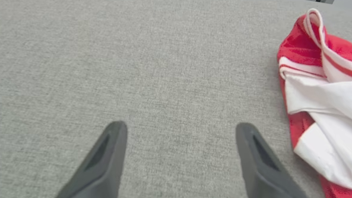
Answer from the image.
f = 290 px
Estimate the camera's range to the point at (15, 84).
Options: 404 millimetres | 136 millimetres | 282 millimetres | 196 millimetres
196 millimetres
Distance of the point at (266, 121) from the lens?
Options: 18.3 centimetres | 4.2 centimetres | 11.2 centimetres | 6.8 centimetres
18.3 centimetres
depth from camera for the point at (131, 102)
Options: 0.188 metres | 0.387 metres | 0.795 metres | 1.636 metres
0.188 metres
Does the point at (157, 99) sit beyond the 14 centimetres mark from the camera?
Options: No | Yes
Yes
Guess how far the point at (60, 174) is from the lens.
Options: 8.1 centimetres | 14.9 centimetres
14.9 centimetres
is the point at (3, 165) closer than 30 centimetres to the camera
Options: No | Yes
Yes
